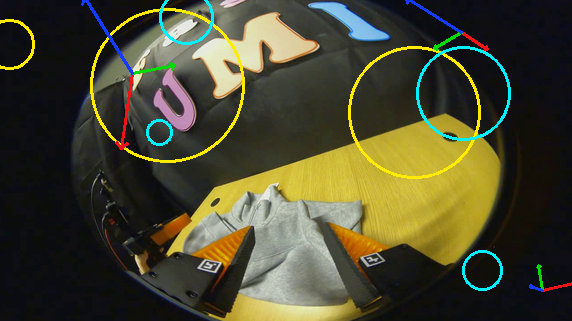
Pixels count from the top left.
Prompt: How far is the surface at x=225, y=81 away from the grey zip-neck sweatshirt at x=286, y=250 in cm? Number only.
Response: 54.8

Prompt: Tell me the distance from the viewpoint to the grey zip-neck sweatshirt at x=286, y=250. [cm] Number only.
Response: 21.0

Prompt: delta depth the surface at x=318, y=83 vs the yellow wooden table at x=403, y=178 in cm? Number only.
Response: 13.5

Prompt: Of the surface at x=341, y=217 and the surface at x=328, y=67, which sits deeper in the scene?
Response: surface at x=328, y=67

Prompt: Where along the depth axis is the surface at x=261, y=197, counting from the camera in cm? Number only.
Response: 42.1

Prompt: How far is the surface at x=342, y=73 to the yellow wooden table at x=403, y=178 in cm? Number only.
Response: 36.2

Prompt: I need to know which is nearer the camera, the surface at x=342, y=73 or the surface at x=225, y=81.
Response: surface at x=342, y=73

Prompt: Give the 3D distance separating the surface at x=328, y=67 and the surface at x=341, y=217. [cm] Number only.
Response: 43.8

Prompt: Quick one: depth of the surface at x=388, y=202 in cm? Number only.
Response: 21.0

